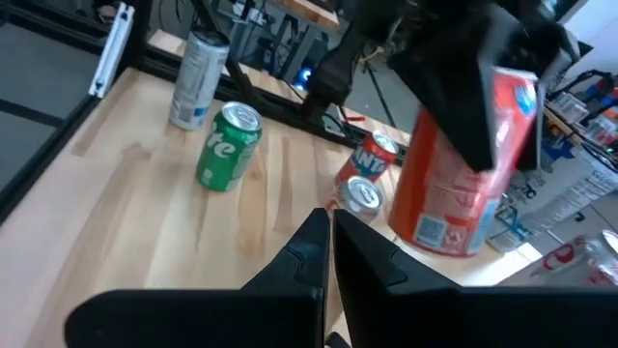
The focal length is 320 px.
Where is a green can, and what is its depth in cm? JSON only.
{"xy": [230, 145], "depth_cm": 39.4}
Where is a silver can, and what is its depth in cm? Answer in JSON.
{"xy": [207, 51], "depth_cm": 43.3}
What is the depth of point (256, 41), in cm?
243.0
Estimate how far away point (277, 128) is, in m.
0.65
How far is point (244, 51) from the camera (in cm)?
227.6
